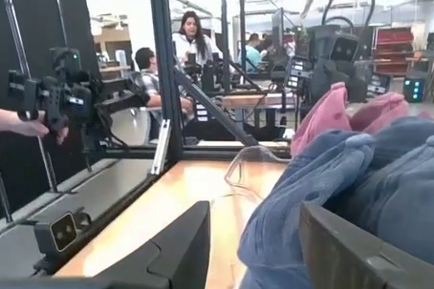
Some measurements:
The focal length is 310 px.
> The grey-blue hats near (395, 191) is on the left or the right of the end effector?
(1) left
(2) right
(2)
> How far from the camera would you say the grey-blue hats near (395, 191) is?
(1) 16.9 cm
(2) 24.6 cm
(1)
